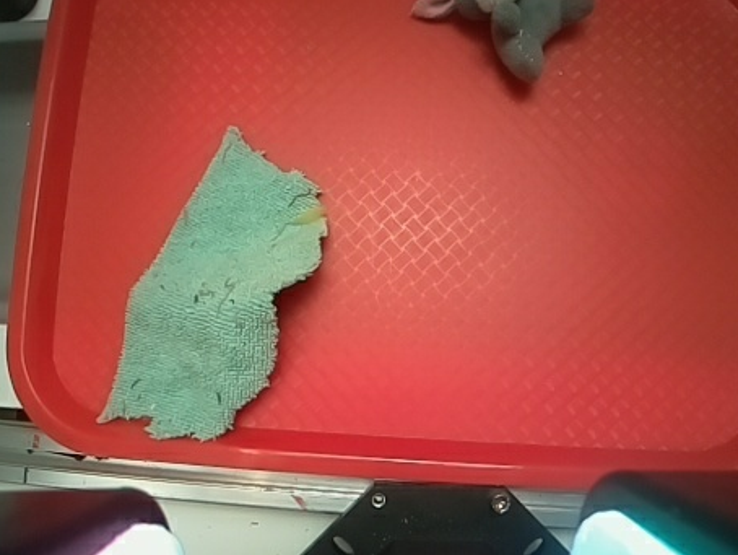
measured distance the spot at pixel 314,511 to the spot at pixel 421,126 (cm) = 20.9
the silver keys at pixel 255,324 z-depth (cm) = Not in the image.
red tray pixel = 546,337
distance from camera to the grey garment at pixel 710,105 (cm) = Not in view.
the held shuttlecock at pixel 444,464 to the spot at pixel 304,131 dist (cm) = Not in frame.
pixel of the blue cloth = 215,300
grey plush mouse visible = Yes.
